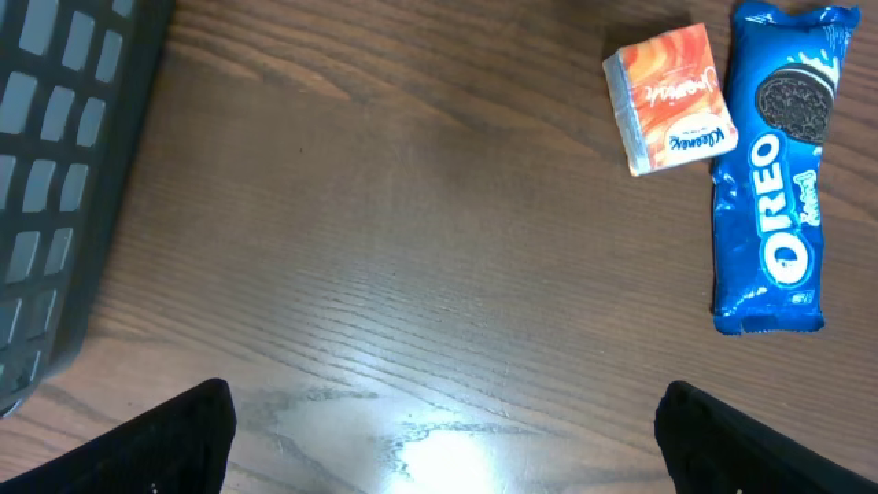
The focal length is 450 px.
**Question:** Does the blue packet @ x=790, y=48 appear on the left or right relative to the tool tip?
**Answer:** right

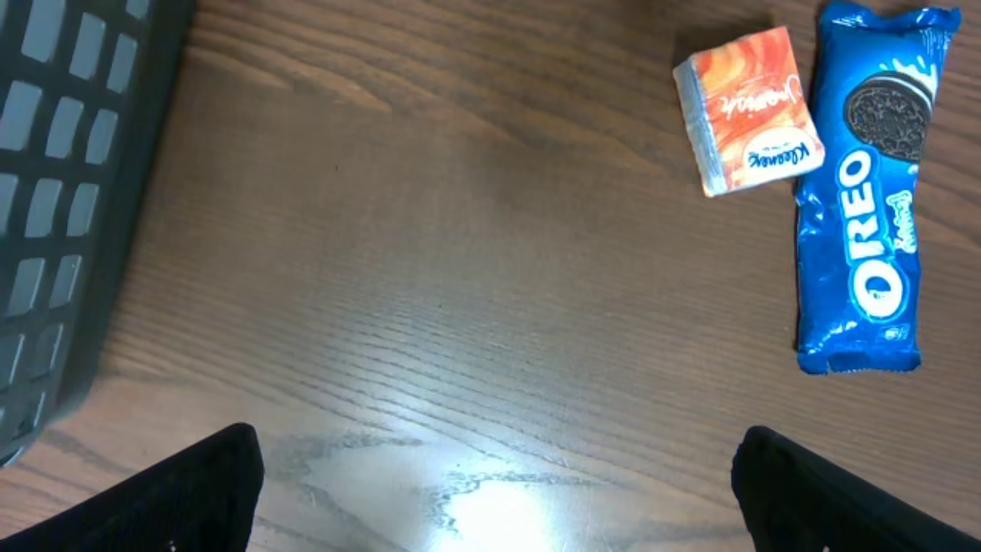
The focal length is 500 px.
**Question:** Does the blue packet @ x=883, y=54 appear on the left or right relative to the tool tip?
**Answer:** right

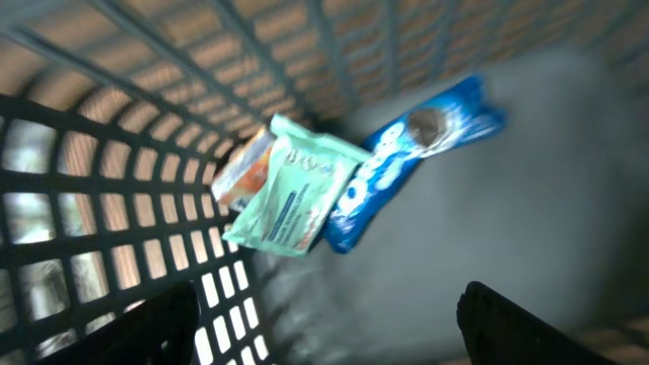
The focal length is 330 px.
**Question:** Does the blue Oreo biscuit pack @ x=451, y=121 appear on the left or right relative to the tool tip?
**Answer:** right

